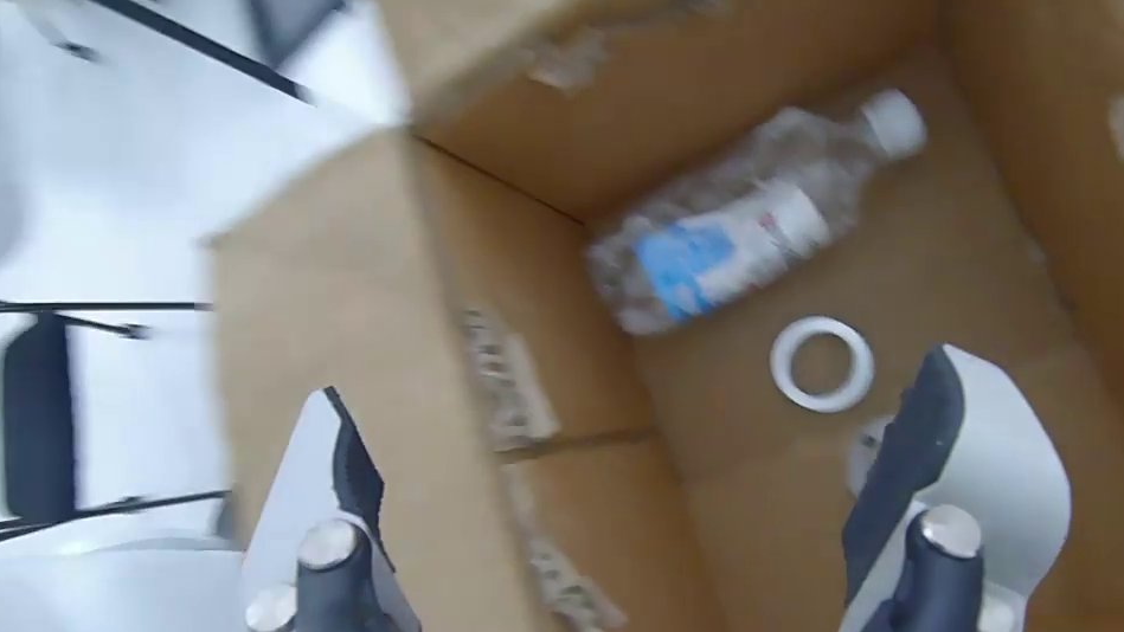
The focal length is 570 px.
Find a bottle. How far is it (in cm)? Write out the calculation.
Location: (712, 238)
Edges: (608, 304), (914, 107)
Apparent size = √((914 − 608)² + (304 − 107)²) = 364 px
Actual size ≈ 18.7 cm
Depth = focal length × actual size ÷ apparent size = 570 × 18.7 ÷ 364 = 29.3 cm
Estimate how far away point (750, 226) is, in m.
0.28
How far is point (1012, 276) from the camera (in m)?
0.28
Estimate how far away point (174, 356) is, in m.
1.55
